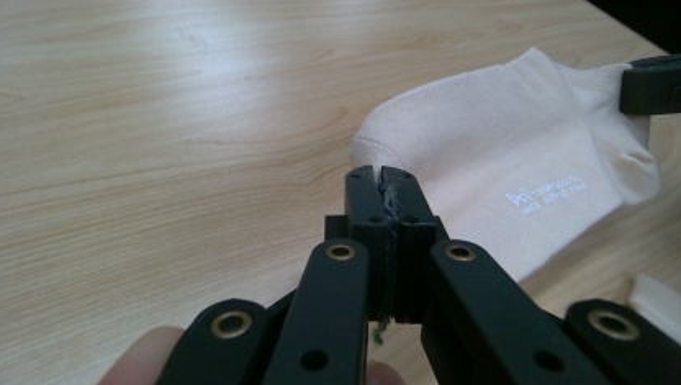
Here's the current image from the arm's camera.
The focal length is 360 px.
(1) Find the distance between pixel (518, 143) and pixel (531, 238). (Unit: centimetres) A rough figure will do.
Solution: 5 cm
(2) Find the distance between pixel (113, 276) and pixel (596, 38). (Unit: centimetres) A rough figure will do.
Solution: 49 cm
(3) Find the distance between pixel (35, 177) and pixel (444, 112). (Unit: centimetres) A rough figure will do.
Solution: 18 cm
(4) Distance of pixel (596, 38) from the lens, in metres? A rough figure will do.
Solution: 0.39 m
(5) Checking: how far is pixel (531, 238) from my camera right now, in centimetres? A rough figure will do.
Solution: 12 cm
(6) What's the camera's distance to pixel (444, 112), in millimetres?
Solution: 123 mm
